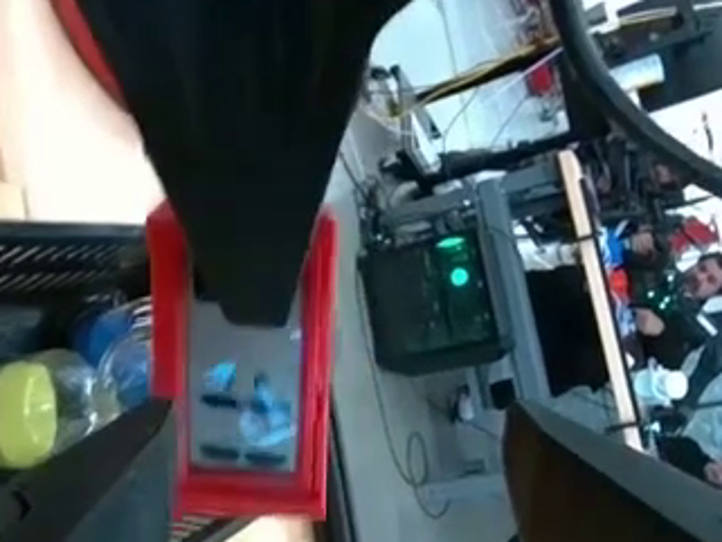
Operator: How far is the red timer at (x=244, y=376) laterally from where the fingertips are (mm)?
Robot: Left by 16 mm.
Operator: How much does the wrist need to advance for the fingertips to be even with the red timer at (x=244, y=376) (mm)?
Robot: 28 mm.
